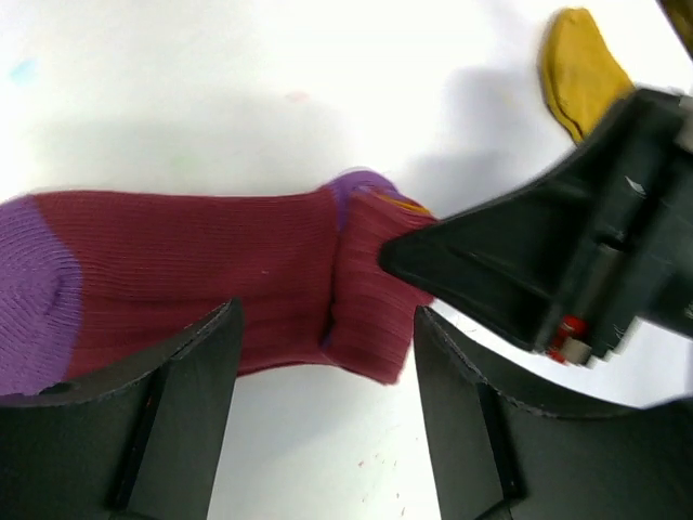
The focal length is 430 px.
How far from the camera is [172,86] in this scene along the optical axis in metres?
0.167

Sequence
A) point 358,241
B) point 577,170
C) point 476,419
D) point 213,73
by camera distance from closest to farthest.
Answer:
point 476,419 < point 577,170 < point 213,73 < point 358,241

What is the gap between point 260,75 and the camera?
0.188 meters

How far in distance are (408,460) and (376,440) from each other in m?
0.035

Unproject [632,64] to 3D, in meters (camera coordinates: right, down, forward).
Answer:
(0.272, -0.187, 0.396)

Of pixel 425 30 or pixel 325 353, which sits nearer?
pixel 325 353

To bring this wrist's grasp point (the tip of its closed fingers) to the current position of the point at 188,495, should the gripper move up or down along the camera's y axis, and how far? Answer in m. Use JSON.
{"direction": "down", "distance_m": 0.037}

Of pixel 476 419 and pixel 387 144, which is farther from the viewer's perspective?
pixel 387 144

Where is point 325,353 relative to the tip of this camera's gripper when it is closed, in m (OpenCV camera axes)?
(-0.004, 0.027, 0.060)

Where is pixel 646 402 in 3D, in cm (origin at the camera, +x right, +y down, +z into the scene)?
(36.0, 16.6, 50.0)

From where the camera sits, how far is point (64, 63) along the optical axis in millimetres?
146

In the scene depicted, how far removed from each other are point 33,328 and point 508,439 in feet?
0.510

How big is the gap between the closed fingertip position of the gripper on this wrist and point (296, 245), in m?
0.056

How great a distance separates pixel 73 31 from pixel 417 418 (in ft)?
0.845

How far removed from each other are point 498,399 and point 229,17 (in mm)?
181

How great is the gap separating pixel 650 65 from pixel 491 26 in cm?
25.5

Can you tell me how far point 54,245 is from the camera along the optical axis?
0.144m

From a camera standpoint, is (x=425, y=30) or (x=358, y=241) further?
(x=425, y=30)

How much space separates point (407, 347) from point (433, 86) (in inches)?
6.02

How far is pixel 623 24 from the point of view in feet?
1.241

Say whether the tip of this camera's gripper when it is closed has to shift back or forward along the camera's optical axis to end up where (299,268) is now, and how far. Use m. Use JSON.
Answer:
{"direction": "forward", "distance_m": 0.051}

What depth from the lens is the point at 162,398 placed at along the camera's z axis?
84 millimetres

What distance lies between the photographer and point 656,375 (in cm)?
51.0

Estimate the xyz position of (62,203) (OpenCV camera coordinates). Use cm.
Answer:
(-9.8, -2.1, 14.6)

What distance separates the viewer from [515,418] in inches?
2.36

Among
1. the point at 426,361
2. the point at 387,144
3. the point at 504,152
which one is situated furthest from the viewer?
the point at 504,152

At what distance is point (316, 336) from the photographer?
0.210 m
